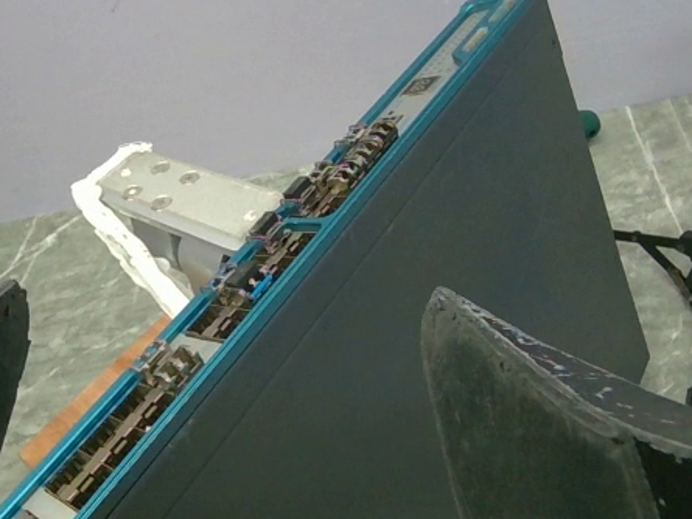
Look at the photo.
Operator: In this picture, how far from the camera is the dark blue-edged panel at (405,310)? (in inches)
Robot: 11.2
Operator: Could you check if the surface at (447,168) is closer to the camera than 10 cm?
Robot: No
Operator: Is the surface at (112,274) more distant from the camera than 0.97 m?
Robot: No
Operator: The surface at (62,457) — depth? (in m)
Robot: 0.203
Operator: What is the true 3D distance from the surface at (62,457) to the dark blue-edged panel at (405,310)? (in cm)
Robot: 14.4
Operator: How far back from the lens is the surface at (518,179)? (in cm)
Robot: 35.7
